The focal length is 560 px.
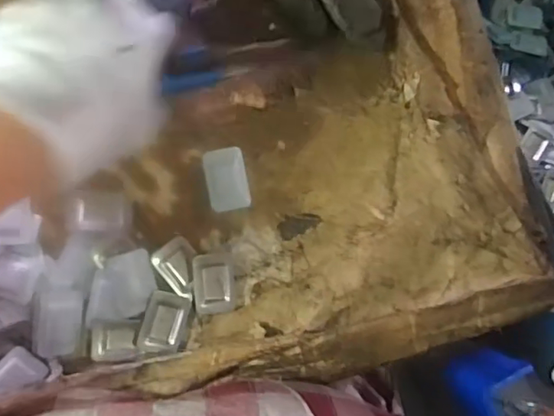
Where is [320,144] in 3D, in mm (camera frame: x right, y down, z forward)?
(30, -43, 378)

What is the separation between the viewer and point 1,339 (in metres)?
0.345

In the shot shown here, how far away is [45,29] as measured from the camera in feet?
0.855

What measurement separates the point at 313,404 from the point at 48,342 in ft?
0.542

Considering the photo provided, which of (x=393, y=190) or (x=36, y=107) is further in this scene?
(x=393, y=190)

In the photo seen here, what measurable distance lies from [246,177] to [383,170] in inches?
3.74

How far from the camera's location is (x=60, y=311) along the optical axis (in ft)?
1.138

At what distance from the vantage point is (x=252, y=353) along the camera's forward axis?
348 mm

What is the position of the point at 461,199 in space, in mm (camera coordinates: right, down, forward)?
(122, -5, 373)

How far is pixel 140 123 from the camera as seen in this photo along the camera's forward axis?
11.72 inches

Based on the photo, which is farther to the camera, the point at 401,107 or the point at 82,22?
the point at 401,107

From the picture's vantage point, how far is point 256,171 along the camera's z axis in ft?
1.226

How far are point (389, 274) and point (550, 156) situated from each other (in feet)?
0.909

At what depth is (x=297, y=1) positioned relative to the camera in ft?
1.171

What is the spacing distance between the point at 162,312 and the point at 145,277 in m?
0.025

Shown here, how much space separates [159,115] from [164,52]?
1.34 inches

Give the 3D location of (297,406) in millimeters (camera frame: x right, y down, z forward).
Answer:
(11, 107, 304)

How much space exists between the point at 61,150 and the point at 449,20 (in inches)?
10.20

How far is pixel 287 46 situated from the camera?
365mm

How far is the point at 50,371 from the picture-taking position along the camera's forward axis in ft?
1.141
